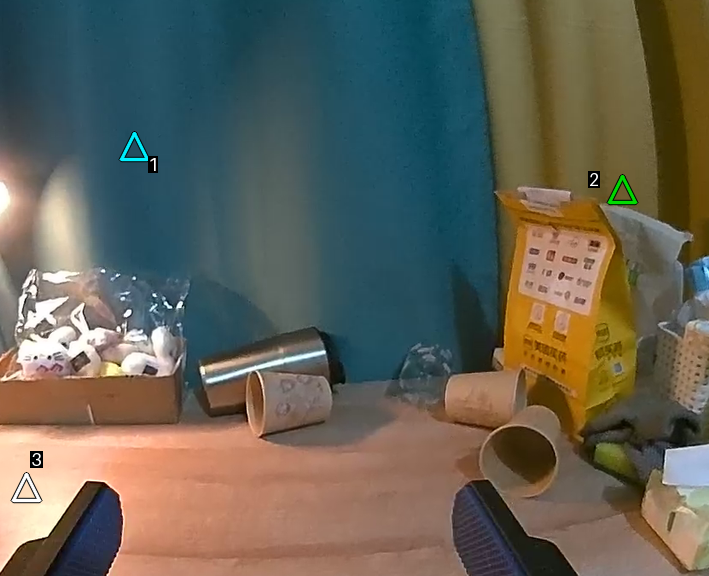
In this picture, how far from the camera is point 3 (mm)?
427 mm.
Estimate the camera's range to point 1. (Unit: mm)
608 mm.
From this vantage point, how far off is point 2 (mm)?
679 mm.
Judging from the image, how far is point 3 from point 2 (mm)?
831 mm.
